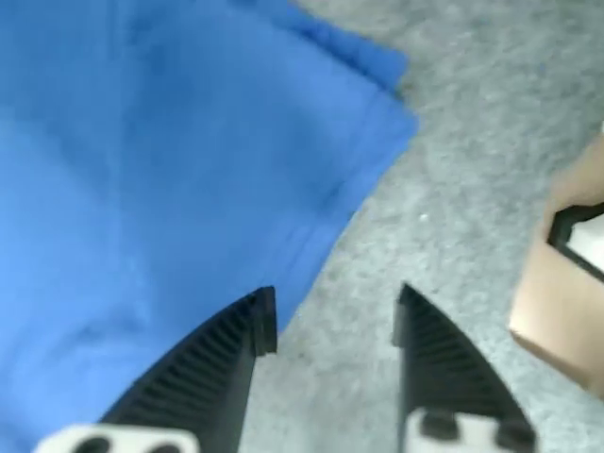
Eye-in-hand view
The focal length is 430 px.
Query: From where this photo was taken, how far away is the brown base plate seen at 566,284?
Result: 17.9 centimetres
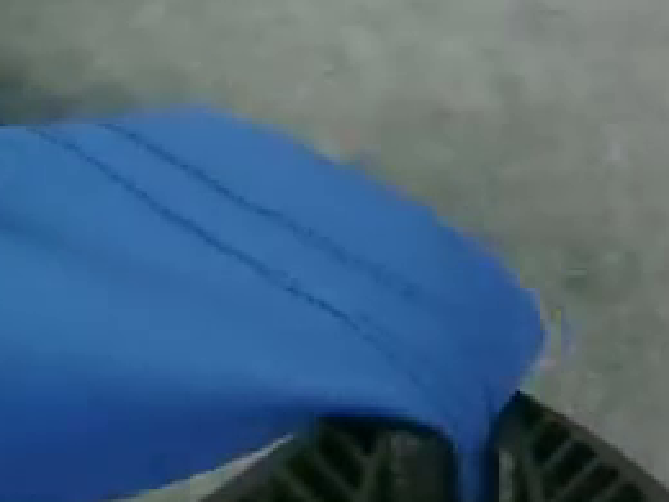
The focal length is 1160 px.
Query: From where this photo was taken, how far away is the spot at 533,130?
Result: 37.6 centimetres
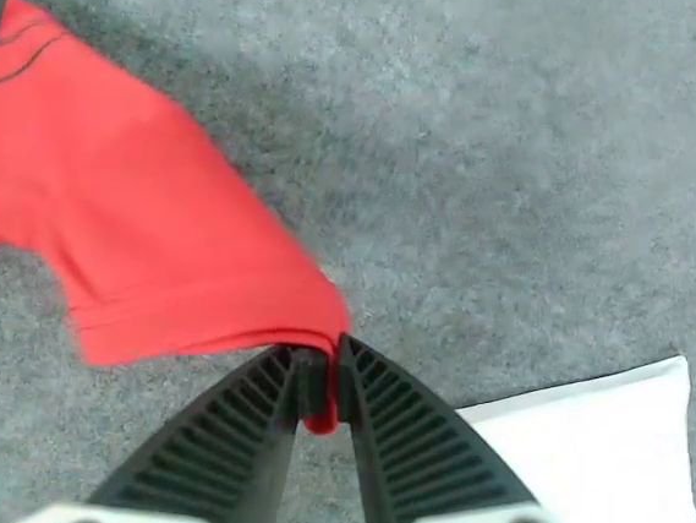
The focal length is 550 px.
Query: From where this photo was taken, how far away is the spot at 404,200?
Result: 31.2 centimetres
